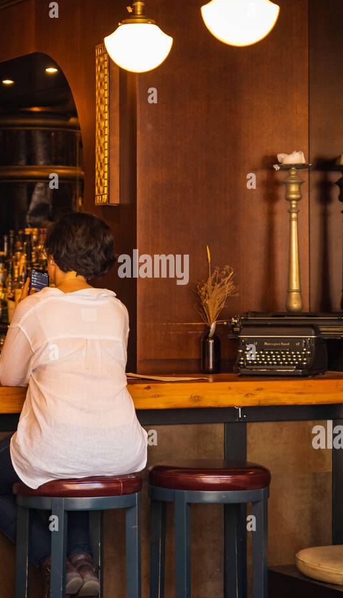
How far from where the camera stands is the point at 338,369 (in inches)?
192

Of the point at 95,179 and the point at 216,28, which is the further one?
the point at 95,179

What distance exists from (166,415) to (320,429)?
65cm

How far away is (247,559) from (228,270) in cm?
134

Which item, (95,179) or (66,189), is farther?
(66,189)

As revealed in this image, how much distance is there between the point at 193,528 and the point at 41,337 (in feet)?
3.97

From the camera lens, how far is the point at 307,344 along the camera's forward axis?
14.6 feet

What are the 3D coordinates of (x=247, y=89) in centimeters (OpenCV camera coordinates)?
(34, -93, 503)

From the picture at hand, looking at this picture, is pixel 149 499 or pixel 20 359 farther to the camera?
pixel 149 499

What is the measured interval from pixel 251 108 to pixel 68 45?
1.01m

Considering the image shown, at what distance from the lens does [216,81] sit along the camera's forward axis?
196 inches

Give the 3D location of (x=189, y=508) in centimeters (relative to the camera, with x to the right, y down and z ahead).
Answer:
(6, 73, 396)

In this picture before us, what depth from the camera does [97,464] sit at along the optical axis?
133 inches

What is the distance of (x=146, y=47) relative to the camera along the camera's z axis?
4.37 m

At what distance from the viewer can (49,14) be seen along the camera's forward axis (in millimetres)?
5603

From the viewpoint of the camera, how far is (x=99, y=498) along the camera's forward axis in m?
3.33

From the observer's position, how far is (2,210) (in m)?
7.46

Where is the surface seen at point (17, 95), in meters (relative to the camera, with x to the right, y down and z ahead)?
(-0.98, -1.30, 7.21)

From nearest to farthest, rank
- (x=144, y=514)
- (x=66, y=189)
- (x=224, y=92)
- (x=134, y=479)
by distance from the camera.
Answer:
1. (x=134, y=479)
2. (x=144, y=514)
3. (x=224, y=92)
4. (x=66, y=189)

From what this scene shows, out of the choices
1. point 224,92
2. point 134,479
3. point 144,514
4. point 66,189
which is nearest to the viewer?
point 134,479

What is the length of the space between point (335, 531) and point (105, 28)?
2.42 m

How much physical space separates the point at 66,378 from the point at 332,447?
4.78 feet

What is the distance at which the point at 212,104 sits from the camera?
4972mm
